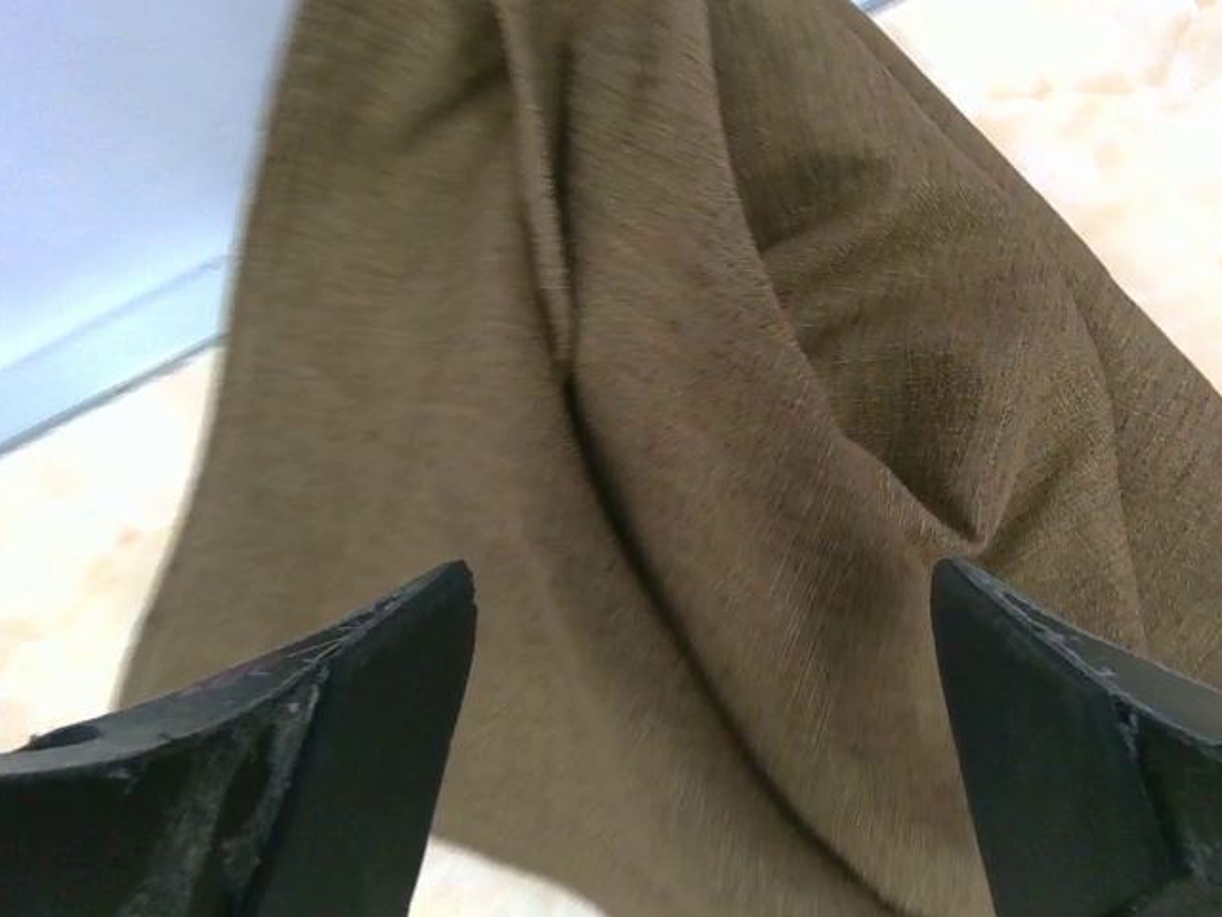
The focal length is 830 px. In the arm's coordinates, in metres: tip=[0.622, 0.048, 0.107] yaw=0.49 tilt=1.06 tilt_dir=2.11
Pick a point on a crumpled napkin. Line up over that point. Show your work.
Crumpled napkin: at (736, 344)
Going straight down, the gripper lands at: (711, 582)
Gap right in the picture: about 0.006 m
Gap up in the picture: about 0.047 m
Picture right, in the arm's axes = (cos(yaw), sin(yaw)) = (cos(0.49), sin(0.49)) = (0.882, 0.471)
Picture up, in the arm's axes = (-sin(yaw), cos(yaw)) = (-0.471, 0.882)
Move = gap right * picture right + gap up * picture up = 0.006 * (0.882, 0.471) + 0.047 * (-0.471, 0.882) = (-0.017, 0.044) m
Goal = tip + move = (0.622, 0.048) + (-0.017, 0.044) = (0.605, 0.092) m
Distance to move = sqrt((-0.017)^2 + 0.044^2) = 0.047 m
Lined up to begin with (within 0.02 m)? 0.047 >= 0.02, so no
